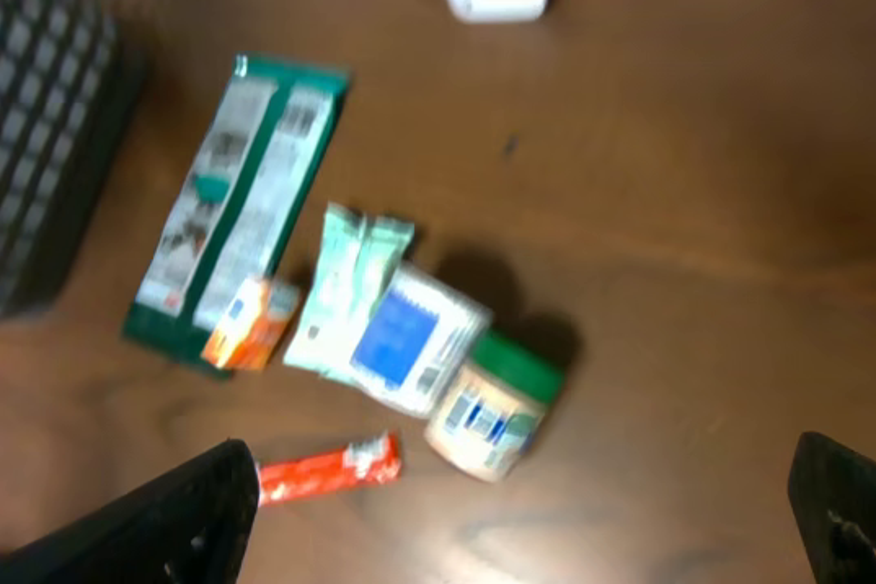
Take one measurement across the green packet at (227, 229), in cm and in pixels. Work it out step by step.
Actual span ≈ 30.2 cm
Endpoints: (173, 357), (297, 65)
Span in pixels = sqrt((297 - 173)^2 + (357 - 65)^2) = 317 px
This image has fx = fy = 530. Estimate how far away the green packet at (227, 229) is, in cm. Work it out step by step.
Distance from the camera = focal length * actual span / span in pixels = 530 * 30.2 / 317 = 50.5 cm
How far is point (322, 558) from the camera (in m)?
0.413
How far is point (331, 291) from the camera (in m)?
0.435
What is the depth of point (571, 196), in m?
0.428
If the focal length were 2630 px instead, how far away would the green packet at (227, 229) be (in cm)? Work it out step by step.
Distance from the camera = focal length * actual span / span in pixels = 2630 * 30.2 / 317 = 250.6 cm
